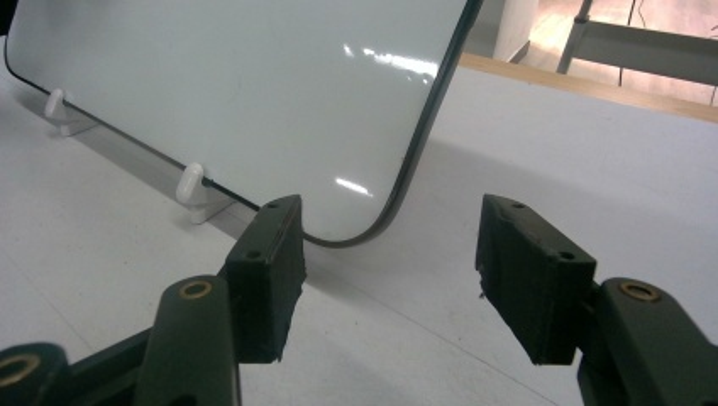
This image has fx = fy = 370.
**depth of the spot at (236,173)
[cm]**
19.4 cm

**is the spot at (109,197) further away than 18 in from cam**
no

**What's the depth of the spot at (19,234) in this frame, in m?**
0.210 m

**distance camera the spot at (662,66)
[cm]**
128.4 cm

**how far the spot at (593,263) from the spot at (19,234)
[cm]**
27.8 cm

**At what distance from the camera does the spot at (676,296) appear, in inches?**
7.1 in

